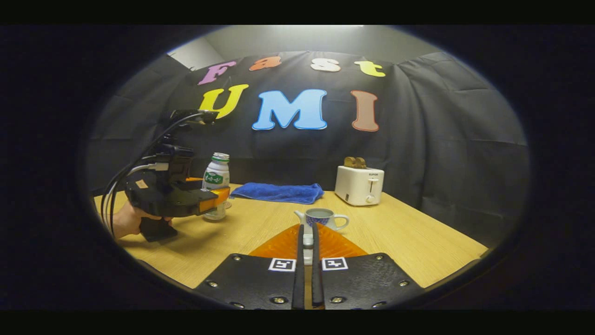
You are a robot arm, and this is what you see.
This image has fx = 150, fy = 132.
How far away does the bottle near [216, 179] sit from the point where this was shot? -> 284 mm.
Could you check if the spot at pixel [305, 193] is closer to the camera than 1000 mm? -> Yes.
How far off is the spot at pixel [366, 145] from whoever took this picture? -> 688 mm.
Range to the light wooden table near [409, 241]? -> 219 mm.
